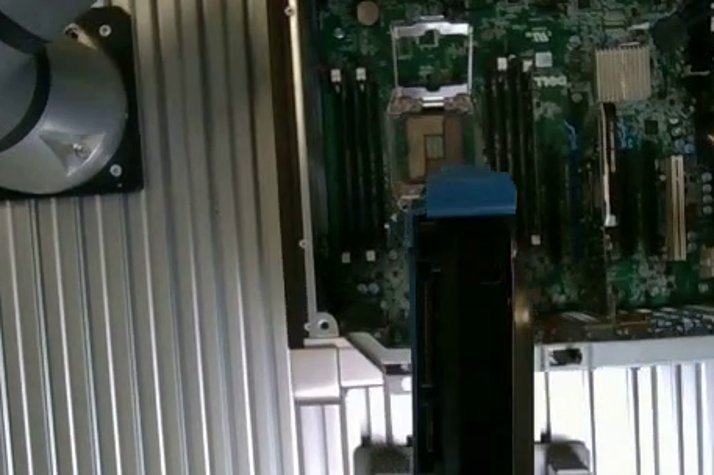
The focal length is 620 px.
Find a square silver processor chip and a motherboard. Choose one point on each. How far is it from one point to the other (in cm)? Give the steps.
Square silver processor chip: at (622, 66), depth ≈ 50.5 cm
Motherboard: at (577, 108), depth ≈ 51.3 cm
Offset in the image plane ≈ 4.8 cm
Depth offset = 51.3 - 50.5 = 0.8 cm
Distance = sqrt(offset in the image plane^2 + depth offset^2) = sqrt(4.8^2 + 0.8^2) = 4.9 cm
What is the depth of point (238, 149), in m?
0.532
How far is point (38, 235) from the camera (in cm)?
53.6
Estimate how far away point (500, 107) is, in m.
0.509
